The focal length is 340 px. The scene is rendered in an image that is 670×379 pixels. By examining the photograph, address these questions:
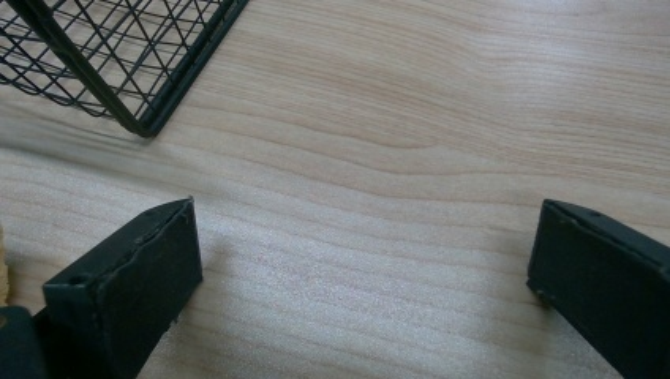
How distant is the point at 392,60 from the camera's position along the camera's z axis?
0.436 feet

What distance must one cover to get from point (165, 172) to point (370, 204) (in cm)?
6.7

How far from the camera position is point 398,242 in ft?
0.327

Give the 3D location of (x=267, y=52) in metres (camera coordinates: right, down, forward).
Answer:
(-0.026, -0.054, 0.135)

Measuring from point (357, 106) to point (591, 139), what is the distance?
8.1cm

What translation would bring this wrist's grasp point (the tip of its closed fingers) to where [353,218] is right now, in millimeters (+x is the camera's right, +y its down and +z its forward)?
(-3, 2, -9)

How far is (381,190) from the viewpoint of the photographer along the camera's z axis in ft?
0.353

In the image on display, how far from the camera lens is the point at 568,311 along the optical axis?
2.92 inches

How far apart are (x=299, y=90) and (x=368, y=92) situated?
25 millimetres

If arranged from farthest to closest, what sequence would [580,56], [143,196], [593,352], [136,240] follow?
[580,56] → [143,196] → [593,352] → [136,240]

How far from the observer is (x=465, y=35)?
13.9 centimetres

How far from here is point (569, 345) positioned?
8.7 centimetres

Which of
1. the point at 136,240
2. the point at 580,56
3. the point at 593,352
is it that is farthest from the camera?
the point at 580,56

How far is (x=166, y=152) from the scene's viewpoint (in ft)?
0.375

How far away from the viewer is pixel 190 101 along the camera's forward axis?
12.4cm

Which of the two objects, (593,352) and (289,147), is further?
(289,147)

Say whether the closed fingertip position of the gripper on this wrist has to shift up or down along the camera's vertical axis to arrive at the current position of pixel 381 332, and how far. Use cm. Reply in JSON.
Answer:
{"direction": "down", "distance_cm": 3.1}

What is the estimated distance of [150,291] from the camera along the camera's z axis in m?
0.064

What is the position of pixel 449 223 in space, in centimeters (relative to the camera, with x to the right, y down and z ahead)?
(3.4, 1.0, 10.2)

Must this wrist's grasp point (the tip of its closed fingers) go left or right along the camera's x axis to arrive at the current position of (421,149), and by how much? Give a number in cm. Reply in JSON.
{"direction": "right", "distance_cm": 2.0}

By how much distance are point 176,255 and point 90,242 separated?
0.048 metres

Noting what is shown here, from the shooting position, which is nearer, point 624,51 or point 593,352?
point 593,352

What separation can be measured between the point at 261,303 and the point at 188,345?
0.020 metres

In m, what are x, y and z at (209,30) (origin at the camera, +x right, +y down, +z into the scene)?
(-0.050, -0.064, 0.137)

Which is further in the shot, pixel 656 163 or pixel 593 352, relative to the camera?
pixel 656 163

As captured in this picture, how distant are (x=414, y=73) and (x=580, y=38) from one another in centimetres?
7.2

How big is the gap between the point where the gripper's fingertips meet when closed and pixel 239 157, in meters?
0.044
